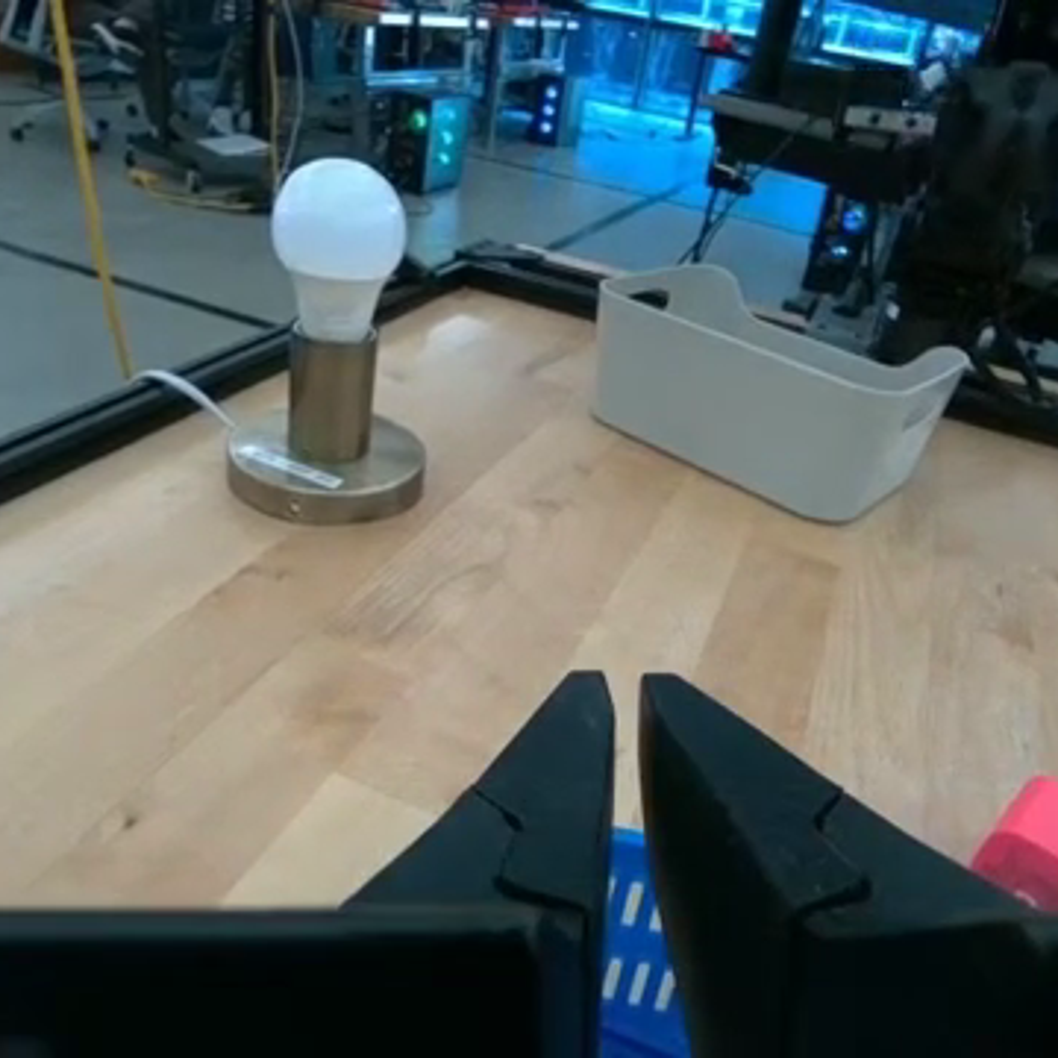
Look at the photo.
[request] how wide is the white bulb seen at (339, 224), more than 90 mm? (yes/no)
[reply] no
